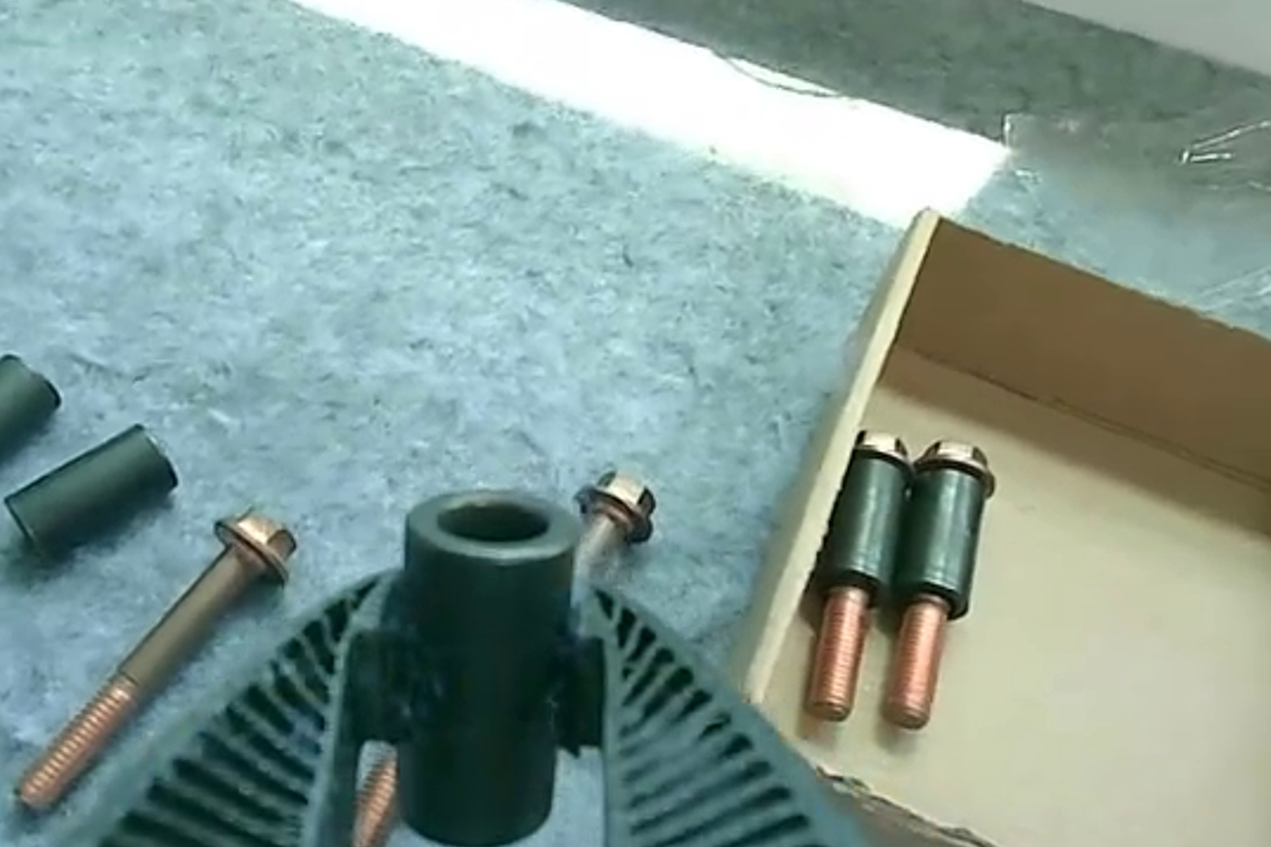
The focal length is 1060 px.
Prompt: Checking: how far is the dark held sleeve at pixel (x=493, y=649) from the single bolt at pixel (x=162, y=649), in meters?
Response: Approximately 0.147 m.

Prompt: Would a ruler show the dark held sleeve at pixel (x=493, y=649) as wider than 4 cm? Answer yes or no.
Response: No.

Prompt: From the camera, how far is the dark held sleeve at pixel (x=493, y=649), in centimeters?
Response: Approximately 10.7 cm.

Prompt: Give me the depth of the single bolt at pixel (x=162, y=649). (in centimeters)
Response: Approximately 22.9 cm.

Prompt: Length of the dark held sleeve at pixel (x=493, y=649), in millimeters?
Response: Approximately 37 mm.

